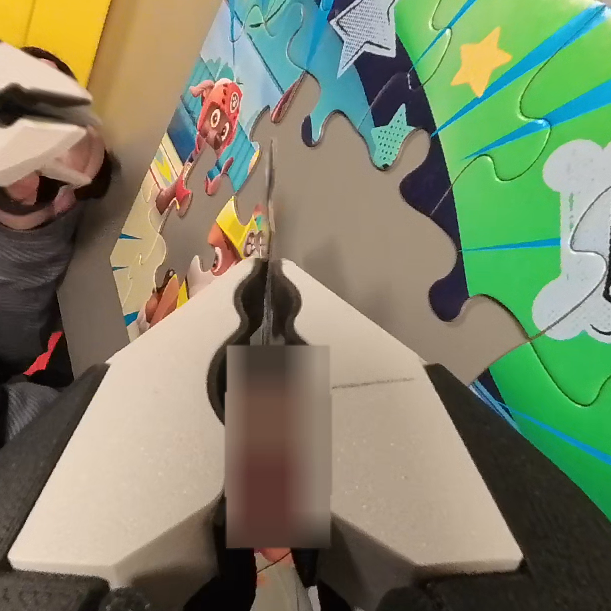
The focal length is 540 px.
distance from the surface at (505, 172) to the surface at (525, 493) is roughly 8.5 centimeters
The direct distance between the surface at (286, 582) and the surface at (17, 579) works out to 13.4 centimeters.
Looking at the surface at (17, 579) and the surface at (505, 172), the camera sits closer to the surface at (17, 579).
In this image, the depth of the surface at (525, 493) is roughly 7.5 centimeters.
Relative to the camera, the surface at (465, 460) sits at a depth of 7.9 centimeters.
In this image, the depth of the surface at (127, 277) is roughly 31.3 centimeters.
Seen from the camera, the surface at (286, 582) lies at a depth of 17.8 centimeters.
